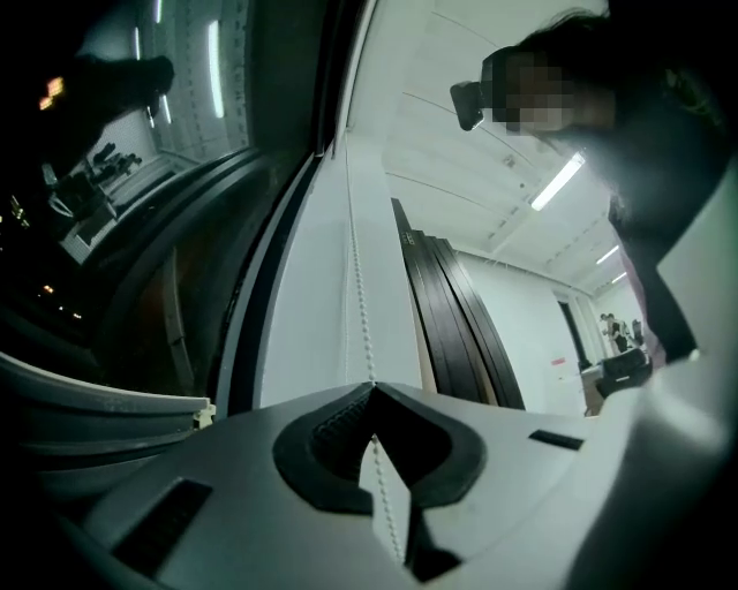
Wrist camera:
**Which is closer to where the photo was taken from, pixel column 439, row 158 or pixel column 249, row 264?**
Between pixel column 439, row 158 and pixel column 249, row 264, the lens is nearest to pixel column 249, row 264.

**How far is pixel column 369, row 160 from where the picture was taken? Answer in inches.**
Looking through the camera, pixel column 369, row 160 is about 26.8 inches away.

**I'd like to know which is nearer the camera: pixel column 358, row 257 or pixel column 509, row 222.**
Between pixel column 358, row 257 and pixel column 509, row 222, the one that comes first in depth is pixel column 358, row 257.

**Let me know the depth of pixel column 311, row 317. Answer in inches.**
Measured from the camera, pixel column 311, row 317 is 10.7 inches away.

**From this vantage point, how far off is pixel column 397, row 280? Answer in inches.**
In this image, the depth of pixel column 397, row 280 is roughly 14.2 inches.

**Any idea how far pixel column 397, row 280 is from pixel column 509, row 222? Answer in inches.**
The estimated distance from pixel column 509, row 222 to pixel column 397, row 280 is 100.6 inches.

